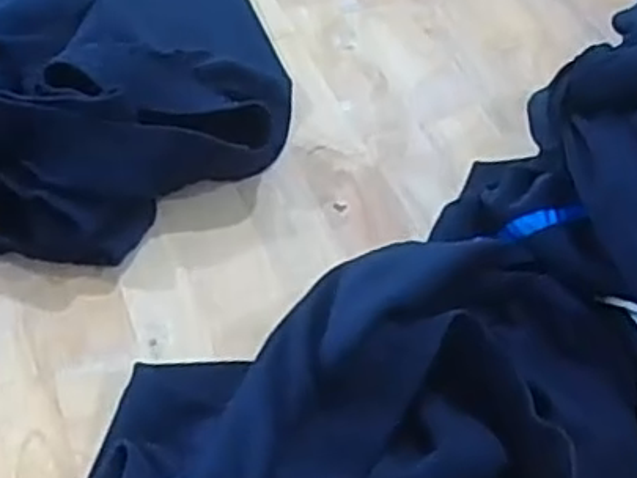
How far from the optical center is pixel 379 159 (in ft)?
2.10

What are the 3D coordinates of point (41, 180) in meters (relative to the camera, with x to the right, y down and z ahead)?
(-0.165, -0.036, 0.535)

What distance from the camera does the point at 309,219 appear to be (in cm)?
60.8

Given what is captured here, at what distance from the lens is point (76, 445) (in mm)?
502

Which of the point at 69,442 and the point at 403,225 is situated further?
the point at 403,225

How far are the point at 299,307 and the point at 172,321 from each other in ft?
0.29

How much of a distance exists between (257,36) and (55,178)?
0.24 meters

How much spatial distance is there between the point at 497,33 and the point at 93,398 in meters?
0.44

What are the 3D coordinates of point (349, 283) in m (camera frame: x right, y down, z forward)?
(0.018, 0.025, 0.514)

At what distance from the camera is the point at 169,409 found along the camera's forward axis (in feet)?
1.64

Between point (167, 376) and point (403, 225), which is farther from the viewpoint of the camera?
point (403, 225)

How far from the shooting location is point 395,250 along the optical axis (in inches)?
20.72

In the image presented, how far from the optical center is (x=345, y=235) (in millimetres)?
600

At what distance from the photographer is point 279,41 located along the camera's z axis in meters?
0.71

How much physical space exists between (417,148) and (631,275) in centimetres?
19.8

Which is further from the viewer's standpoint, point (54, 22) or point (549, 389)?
point (54, 22)

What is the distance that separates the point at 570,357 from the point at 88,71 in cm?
34.0

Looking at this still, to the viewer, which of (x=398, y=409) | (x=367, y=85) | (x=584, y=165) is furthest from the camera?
(x=367, y=85)

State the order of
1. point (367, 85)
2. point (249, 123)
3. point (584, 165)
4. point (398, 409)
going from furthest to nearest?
point (367, 85) > point (249, 123) > point (584, 165) > point (398, 409)

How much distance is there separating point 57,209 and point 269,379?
17.1 centimetres

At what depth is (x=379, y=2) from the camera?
75.1cm

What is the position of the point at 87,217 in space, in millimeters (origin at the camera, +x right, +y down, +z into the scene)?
(-137, -13, 534)

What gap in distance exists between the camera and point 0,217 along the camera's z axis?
541mm
